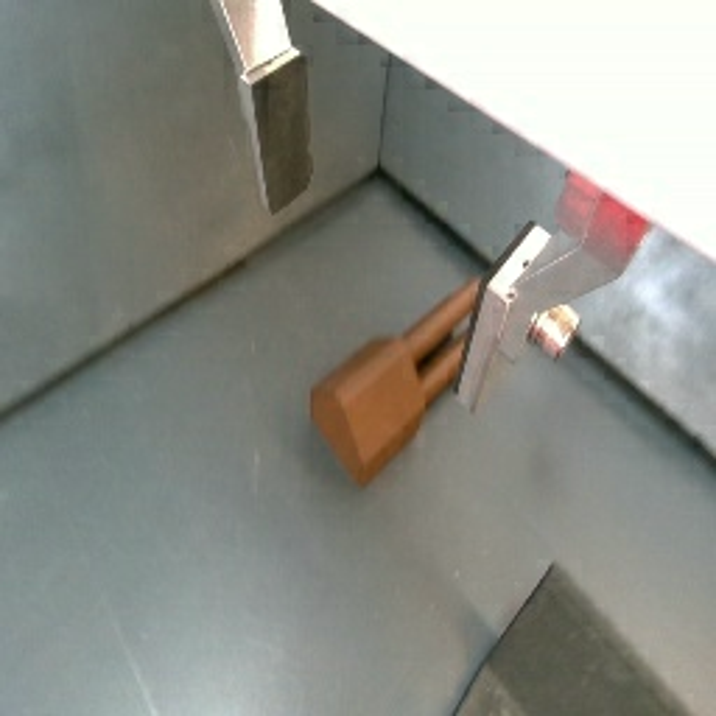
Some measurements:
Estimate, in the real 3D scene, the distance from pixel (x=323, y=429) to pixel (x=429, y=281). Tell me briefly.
Estimated: 11.2 centimeters.

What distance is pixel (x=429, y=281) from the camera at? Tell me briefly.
It's roughly 28.1 centimeters from the lens.

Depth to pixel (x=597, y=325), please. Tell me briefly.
25.0 centimeters.

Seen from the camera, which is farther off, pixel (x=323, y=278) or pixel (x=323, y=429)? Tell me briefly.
It's pixel (x=323, y=278).

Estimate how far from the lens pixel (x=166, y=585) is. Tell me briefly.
18.1 centimeters from the camera.

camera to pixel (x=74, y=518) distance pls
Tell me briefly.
Its depth is about 19.2 centimeters.

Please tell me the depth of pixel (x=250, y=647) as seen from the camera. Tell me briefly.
Looks like 17.3 centimeters.

